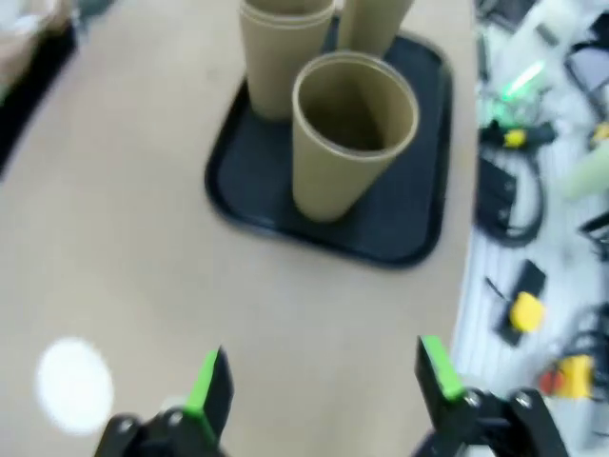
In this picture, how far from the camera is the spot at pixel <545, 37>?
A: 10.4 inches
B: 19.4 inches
B
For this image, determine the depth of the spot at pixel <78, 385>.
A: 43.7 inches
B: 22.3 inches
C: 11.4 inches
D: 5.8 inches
C
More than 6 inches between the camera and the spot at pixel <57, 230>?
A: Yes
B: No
A
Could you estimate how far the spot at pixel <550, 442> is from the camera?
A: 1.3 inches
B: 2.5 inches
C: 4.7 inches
B
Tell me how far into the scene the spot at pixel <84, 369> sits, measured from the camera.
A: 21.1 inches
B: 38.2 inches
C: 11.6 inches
C
